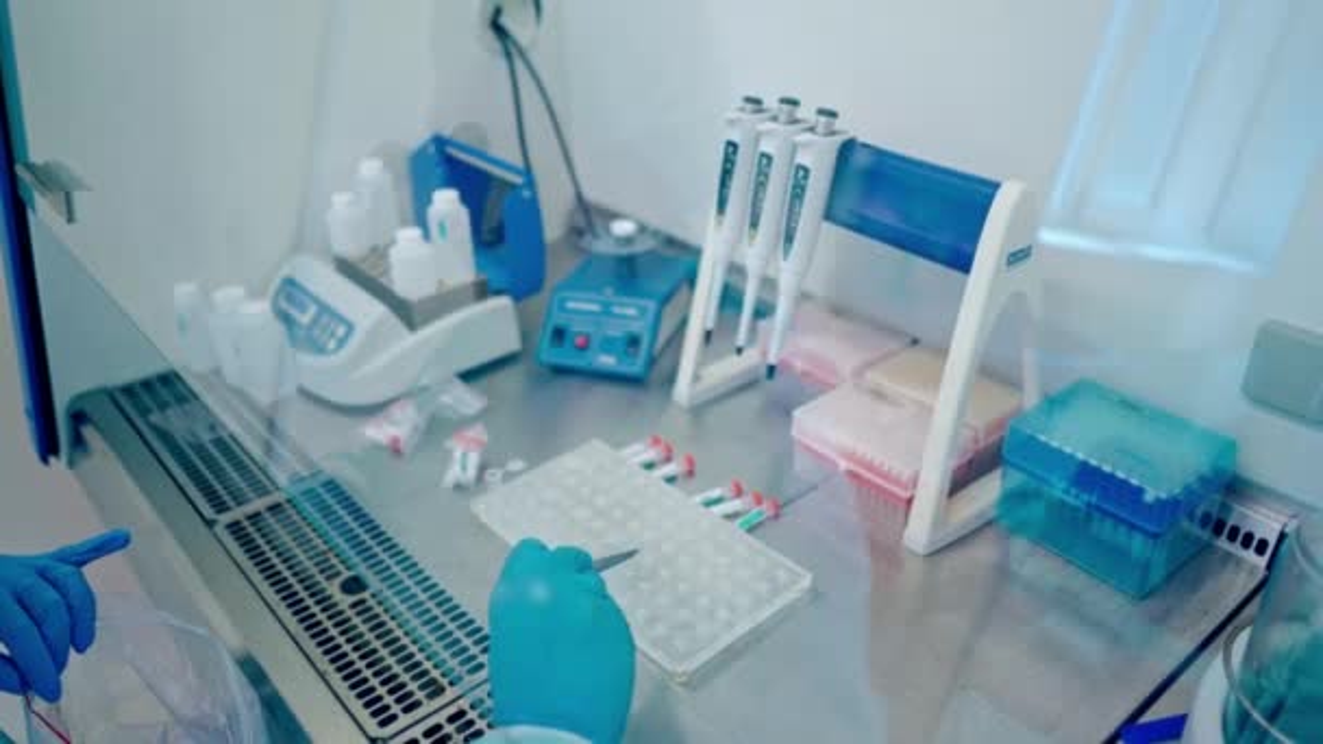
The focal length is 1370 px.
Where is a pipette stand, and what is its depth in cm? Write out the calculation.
Position in the image: (943, 240)
Edge pixels: (912, 549), (925, 166)
Apparent size = sqrt((925 - 912)^2 + (549 - 166)^2) = 383 px
True size: about 26.8 cm
Distance from the camera = focal length * true size / apparent size = 1370 * 26.8 / 383 = 95.9 cm
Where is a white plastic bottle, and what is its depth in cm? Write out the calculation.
Position in the image: (260, 351)
Edge pixels: (253, 301), (266, 403)
Apparent size = sqrt((266 - 253)^2 + (403 - 301)^2) = 103 px
True size: about 8.4 cm
Distance from the camera = focal length * true size / apparent size = 1370 * 8.4 / 103 = 111.7 cm
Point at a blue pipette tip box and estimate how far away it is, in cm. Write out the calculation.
Position in the image: (1113, 484)
Edge pixels: (1004, 453), (1206, 505)
Apparent size = sqrt((1206 - 1004)^2 + (505 - 453)^2) = 209 px
True size: about 14.2 cm
Distance from the camera = focal length * true size / apparent size = 1370 * 14.2 / 209 = 93.1 cm
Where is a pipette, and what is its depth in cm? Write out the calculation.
Position in the image: (804, 218)
Edge pixels: (769, 377), (827, 109)
Apparent size = sqrt((827 - 769)^2 + (377 - 109)^2) = 274 px
True size: about 20.0 cm
Distance from the camera = focal length * true size / apparent size = 1370 * 20.0 / 274 = 100.0 cm
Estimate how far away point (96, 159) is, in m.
1.090
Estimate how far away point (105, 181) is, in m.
1.098
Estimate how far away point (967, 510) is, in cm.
98.0
